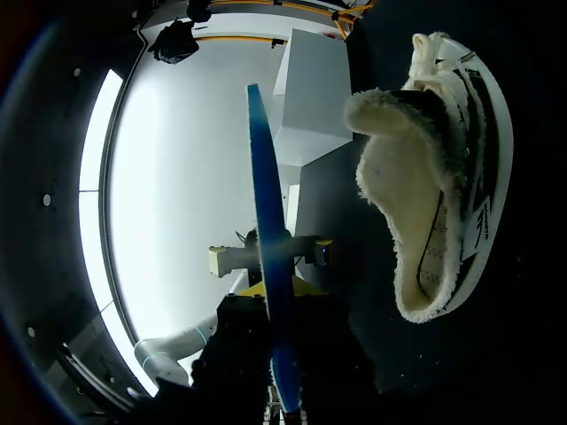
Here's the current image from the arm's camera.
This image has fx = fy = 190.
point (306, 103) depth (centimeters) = 30.5
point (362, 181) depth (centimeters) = 13.3
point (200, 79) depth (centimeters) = 128.0
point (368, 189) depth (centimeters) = 13.2
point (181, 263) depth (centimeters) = 139.1
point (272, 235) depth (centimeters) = 7.5
